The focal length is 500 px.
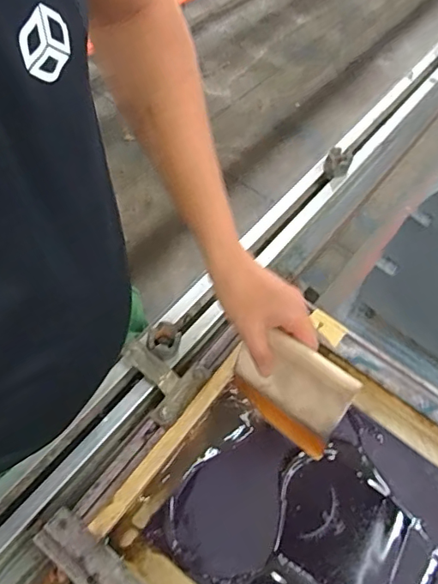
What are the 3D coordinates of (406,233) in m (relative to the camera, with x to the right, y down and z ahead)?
(0.279, -0.088, 0.783)

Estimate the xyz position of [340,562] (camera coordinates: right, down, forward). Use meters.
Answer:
(0.117, 0.265, 0.506)

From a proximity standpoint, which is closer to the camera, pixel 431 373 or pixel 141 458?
pixel 141 458

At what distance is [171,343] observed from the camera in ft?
1.827

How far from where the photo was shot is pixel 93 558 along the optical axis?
17.64 inches

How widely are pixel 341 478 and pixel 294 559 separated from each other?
0.099m

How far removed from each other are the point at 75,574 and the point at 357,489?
300 millimetres

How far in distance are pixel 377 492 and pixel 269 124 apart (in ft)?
6.040

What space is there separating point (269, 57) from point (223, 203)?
2059 millimetres

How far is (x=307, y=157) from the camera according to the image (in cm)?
210.7

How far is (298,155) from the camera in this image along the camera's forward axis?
2103 mm

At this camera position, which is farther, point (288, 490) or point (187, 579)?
point (288, 490)

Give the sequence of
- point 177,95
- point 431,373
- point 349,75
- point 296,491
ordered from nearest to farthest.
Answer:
point 177,95
point 296,491
point 431,373
point 349,75

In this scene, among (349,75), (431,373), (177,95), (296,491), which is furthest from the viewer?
(349,75)

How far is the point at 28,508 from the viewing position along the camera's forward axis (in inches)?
18.11

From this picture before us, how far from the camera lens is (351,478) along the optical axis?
1.820 feet

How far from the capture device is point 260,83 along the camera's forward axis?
86.49 inches

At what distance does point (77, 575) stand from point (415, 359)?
450 mm

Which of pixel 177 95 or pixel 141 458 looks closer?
pixel 177 95

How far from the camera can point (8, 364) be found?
0.301 m

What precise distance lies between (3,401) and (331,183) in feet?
1.955

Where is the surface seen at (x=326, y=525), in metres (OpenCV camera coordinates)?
(0.107, 0.237, 0.524)

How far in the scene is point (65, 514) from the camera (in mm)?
465
